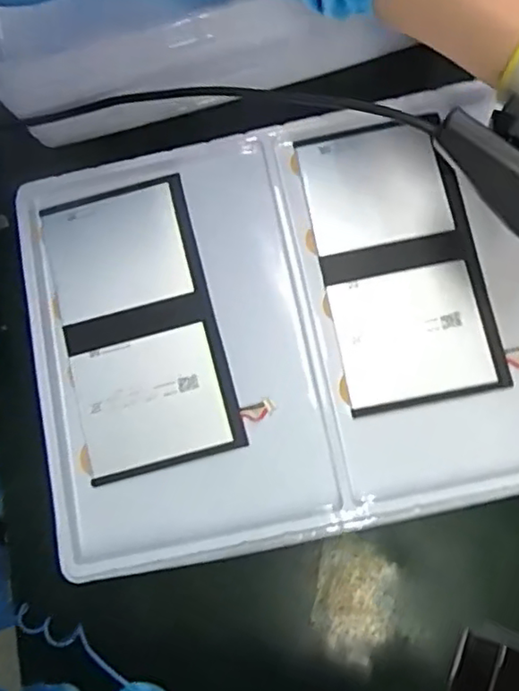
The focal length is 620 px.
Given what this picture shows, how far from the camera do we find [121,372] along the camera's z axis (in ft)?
1.228

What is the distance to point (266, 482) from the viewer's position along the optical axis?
358 mm

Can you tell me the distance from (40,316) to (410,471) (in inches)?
9.44

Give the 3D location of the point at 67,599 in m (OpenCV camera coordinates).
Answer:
(-0.115, 0.152, 0.381)

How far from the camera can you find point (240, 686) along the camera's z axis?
35.7 cm

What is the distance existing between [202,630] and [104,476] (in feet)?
0.362

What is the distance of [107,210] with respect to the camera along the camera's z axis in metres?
0.393

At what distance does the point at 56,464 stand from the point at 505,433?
0.850 ft

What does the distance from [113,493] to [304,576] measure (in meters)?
0.132

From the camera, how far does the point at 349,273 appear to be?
0.371 metres

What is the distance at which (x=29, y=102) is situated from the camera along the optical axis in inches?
14.95

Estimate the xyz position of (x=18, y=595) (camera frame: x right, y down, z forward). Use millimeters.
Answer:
(-144, 149, 380)

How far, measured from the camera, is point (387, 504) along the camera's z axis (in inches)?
13.58

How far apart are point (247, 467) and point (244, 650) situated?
109 mm

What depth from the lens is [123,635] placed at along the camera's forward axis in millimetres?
371

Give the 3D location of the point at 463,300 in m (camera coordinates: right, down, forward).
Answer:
(0.120, -0.026, 0.362)

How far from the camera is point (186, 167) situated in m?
0.394

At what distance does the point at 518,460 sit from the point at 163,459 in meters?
0.199
